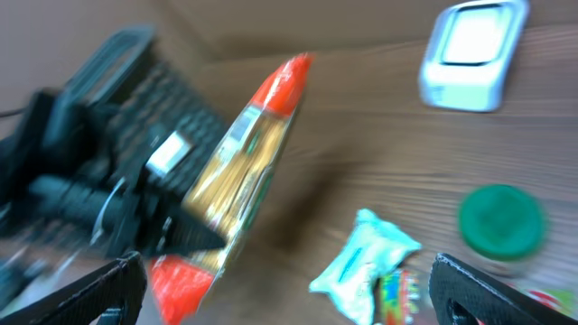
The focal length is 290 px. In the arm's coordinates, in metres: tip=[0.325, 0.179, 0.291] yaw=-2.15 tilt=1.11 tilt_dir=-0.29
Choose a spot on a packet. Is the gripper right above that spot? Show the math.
Packet: pixel (380, 245)
Going straight down, the gripper lands: below the image
Offset right in the image ≈ -0.025 m
Offset up in the image ≈ 0.088 m
Image right, in the arm's axes = (cos(yaw), sin(yaw)) = (cos(-2.15), sin(-2.15)) = (-0.547, -0.837)
Image up, in the arm's axes = (-sin(yaw), cos(yaw)) = (0.837, -0.547)
Move = offset right * image right + offset up * image up = -0.025 * (-0.547, -0.837) + 0.088 * (0.837, -0.547) = (0.087, -0.027) m
New position = tip + move = (0.325, 0.179) + (0.087, -0.027) = (0.412, 0.152) m
Distance to move = sqrt(0.087^2 + (-0.027)^2) = 0.091 m
Lined up (within 0.02 m)? 0.091 >= 0.02, so no
